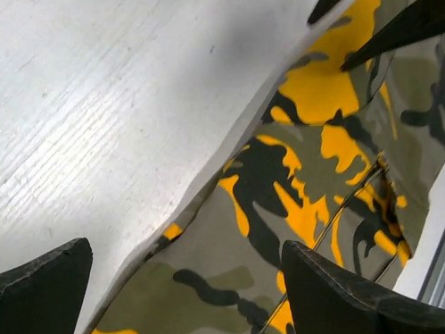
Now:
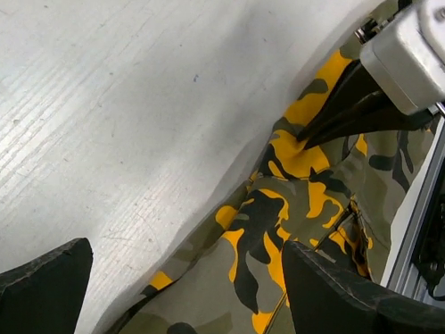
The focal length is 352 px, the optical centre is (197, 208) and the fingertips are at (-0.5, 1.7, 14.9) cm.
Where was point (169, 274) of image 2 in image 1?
[179, 225]
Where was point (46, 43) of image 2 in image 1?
[69, 24]
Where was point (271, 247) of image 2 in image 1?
[287, 200]
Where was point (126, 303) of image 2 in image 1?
[143, 251]
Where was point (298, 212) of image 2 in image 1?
[313, 162]
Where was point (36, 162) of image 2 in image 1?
[63, 130]
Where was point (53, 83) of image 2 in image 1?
[76, 60]
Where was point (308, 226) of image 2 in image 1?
[330, 181]
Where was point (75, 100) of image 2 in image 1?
[96, 74]
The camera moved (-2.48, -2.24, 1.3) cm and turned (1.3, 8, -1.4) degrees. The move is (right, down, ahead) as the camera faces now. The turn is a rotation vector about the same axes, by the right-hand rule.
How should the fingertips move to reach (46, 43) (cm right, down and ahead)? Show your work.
In image 1: (69, 24)
Lens distortion: small
Without the rotation = (69, 24) rotated by (-1.3, -8, 1.4) degrees = (17, 19)
Shift in x = 17 - 46 = -29 px
Pixels from centre = 17 - 197 = -180 px
Depth = (focal length * move right - pixels from centre * move ahead) / shift = (352 * (-2.48) - (-180) * 1.3) / (-29) = (-872.96 - (-234)) / (-29) = -638.96 / (-29) = 22.0 cm
Right of the camera ~ -9.6 cm
Down from the camera ~ -10.5 cm
Offset = (right, down, depth) - fingertips = (-9.6, -10.5, 22.0) - (-0.5, 1.7, 14.9) = (-9.1, -12.2, 7.1) cm
Between the fingers? no
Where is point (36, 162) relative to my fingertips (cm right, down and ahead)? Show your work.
In image 1: (63, 130)
Lens distortion: small
Without the rotation = (63, 130) rotated by (-1.3, -8, 1.4) degrees = (6, 129)
Shift in y = 129 - 162 = -33 px
Pixels from centre = 129 - 208 = -79 px
Depth = (focal length * move down - pixels from centre * move ahead) / shift = (352 * (-2.24) - (-79) * 1.3) / (-33) = (-788.48 - (-102.7)) / (-33) = -685.78 / (-33) = 20.8 cm
Right of the camera = (x - centre x) * depth / focal length = (36 - 197) * 20.8 / 352 = -9.5 cm
Down from the camera = (y - centre y) * depth / focal length = (162 - 208) * 20.8 / 352 = -2.7 cm
Offset = (right, down, depth) - fingertips = (-9.5, -2.7, 20.8) - (-0.5, 1.7, 14.9) = (-9.0, -4.4, 5.9) cm
Between the fingers? no
